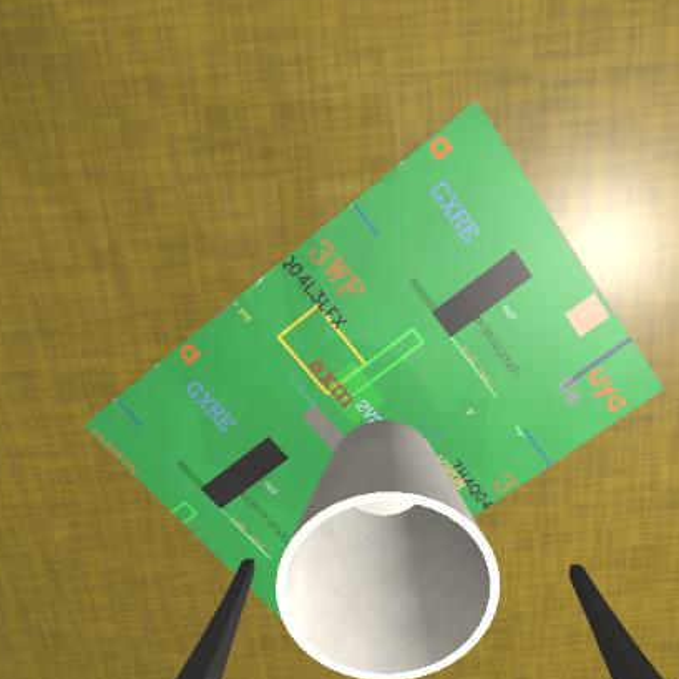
<question>I want to know how far point (248, 532) is from the camera. Measure in inches. Leave out the unit.</question>
<answer>10.4</answer>
<question>the depth at the book near (385, 337)? Measure in inches. Leave out the unit.</question>
<answer>9.4</answer>
<question>Checking: how far is the cup near (387, 561) from my camera right now? Measure in inches. Leave out the unit.</question>
<answer>8.8</answer>
<question>If I'm looking through this camera, how far away is point (238, 122)? Measure in inches. Leave out the unit.</question>
<answer>9.5</answer>
<question>How far off is point (648, 185) from whoever took this picture? Measure in inches. Leave out the unit.</question>
<answer>9.2</answer>
<question>Can you estimate how far the cup near (387, 561) is from point (231, 414)? Measure in inches. Leave out the unit.</question>
<answer>3.8</answer>
<question>If I'm looking through this camera, how far away is point (231, 414)? Measure in inches. Leave out the unit.</question>
<answer>9.9</answer>
<question>How much distance separates the camera from point (618, 412)? Measure in inches. Leave out the unit.</question>
<answer>9.5</answer>
